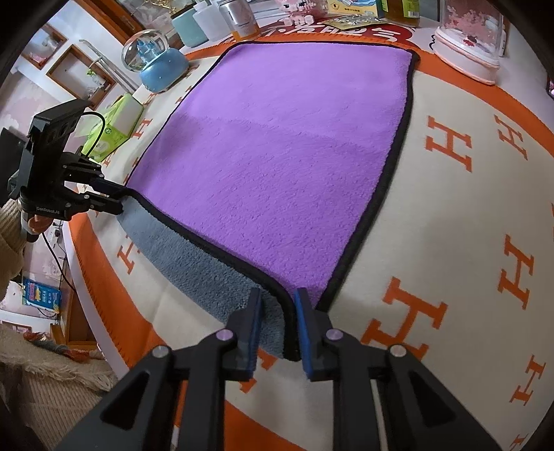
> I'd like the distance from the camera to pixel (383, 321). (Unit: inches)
Around 4.4 in.
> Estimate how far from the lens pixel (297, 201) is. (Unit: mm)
Around 147 mm.
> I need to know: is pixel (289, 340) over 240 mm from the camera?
Nope.
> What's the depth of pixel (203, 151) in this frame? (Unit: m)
Around 0.195 m.
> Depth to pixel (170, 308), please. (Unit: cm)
Around 16.3 cm.
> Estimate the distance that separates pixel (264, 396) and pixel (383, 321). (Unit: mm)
Around 97 mm.
